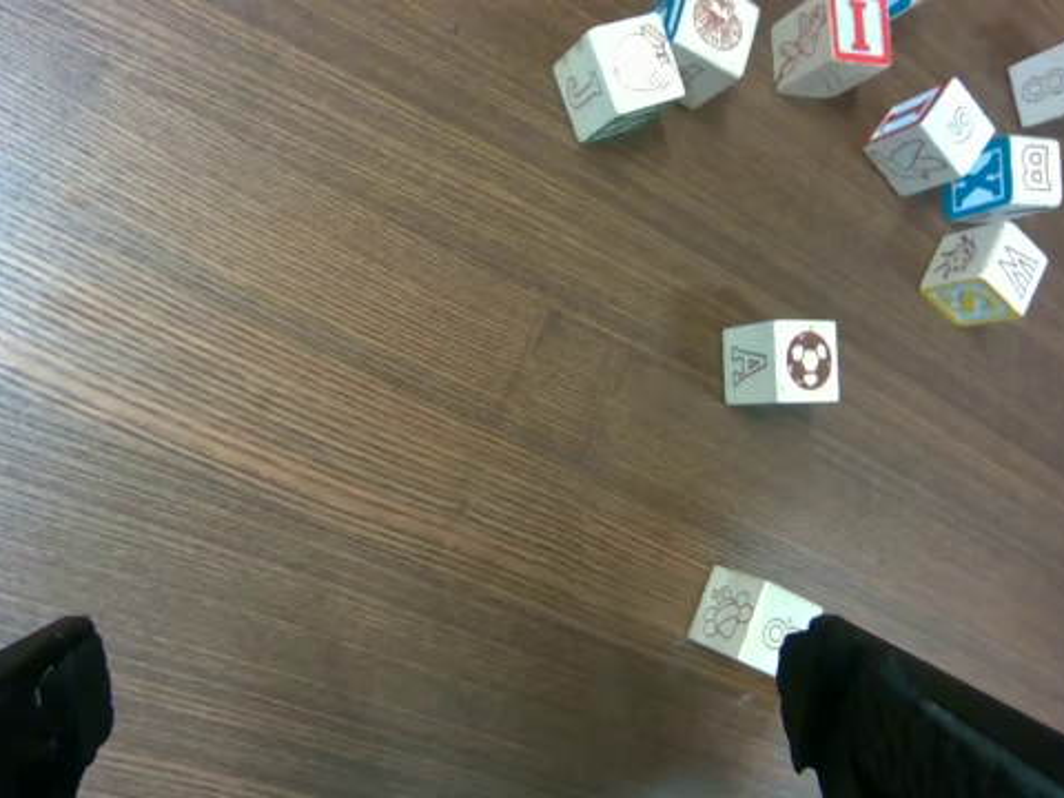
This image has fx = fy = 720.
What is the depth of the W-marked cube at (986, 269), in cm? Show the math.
Actual span ≈ 4.6 cm
Edges: (961, 324), (1009, 222)
Span in the image = √((1009 − 961)² + (324 − 222)²) = 113 px
Distance from the camera = focal length × actual span ÷ span in the image = 720 × 4.6 ÷ 113 = 29.3 cm
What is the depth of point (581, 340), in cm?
26.7
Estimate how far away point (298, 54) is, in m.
0.238
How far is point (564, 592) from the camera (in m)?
0.261
